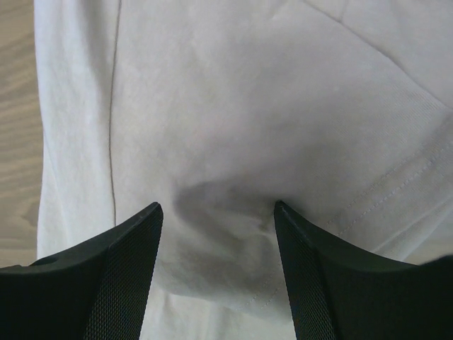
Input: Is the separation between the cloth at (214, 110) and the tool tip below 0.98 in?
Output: Nope
